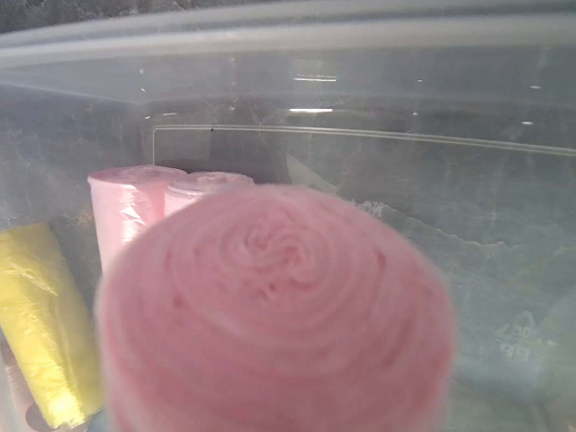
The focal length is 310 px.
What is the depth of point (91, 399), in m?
0.227
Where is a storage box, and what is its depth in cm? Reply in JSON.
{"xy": [501, 116], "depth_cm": 12.4}
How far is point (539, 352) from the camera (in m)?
0.142
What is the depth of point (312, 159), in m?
0.155
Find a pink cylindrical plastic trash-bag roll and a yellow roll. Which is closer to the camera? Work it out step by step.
Pink cylindrical plastic trash-bag roll: pixel (126, 189), depth ~ 14.4 cm
Yellow roll: pixel (42, 315), depth ~ 21.2 cm
Depths: 14.4 < 21.2
Answer: pink cylindrical plastic trash-bag roll
